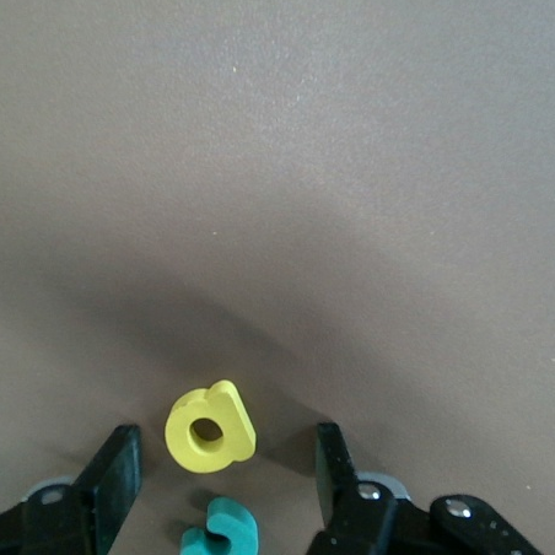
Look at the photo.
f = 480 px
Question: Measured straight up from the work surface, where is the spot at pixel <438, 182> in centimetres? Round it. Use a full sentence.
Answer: The spot at pixel <438, 182> is 0 centimetres above the work surface.

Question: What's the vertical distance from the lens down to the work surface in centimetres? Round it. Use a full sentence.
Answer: The camera is 14 centimetres above the work surface.

